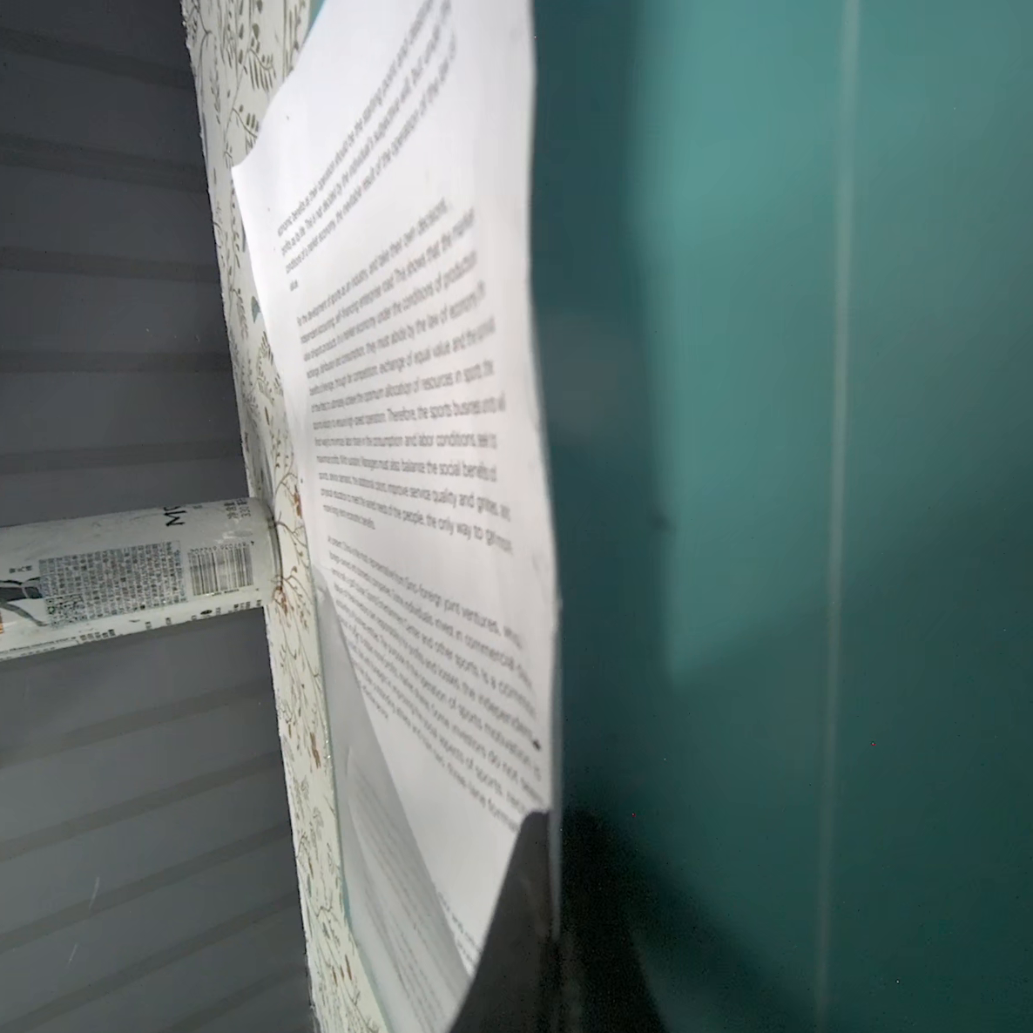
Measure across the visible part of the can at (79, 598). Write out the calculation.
Physical span ≈ 5.4 cm
Edges: (66, 520), (88, 643)
Span in pixels = √((88 - 66)² + (643 - 520)²) = 125 px
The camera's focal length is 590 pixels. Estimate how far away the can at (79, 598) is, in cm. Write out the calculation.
Distance = focal length · physical span / span in pixels = 590 · 5.4 / 125 = 25.5 cm
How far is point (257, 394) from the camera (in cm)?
30.6
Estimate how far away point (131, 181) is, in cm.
37.8
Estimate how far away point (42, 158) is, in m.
0.354
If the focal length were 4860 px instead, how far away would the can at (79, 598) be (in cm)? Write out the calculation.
Distance = focal length · physical span / span in pixels = 4860 · 5.4 / 125 = 210.0 cm
